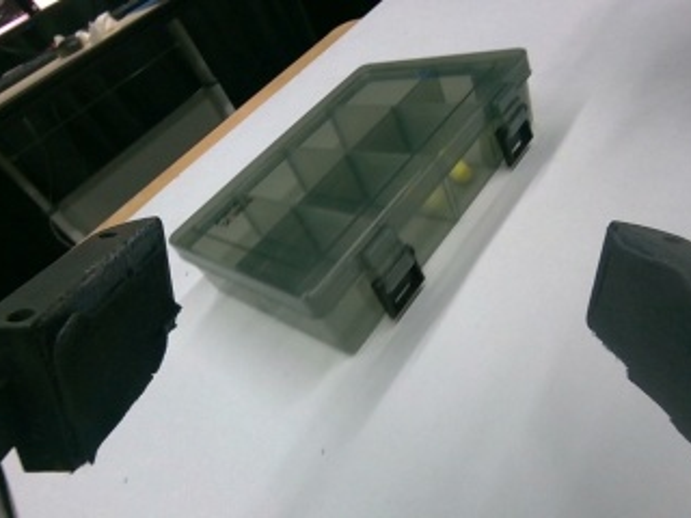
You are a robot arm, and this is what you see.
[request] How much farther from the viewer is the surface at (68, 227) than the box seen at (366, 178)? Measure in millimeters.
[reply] about 1265mm
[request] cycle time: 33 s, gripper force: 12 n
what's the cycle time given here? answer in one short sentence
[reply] the cycle time is 33 s.
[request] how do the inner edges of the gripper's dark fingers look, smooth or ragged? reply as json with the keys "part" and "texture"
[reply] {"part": "gripper fingers", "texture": "ragged"}
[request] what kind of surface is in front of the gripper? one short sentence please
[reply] it's a plain white tabletop.
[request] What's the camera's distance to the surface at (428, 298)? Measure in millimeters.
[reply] about 225mm
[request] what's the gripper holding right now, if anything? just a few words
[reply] nothing, it's open and empty
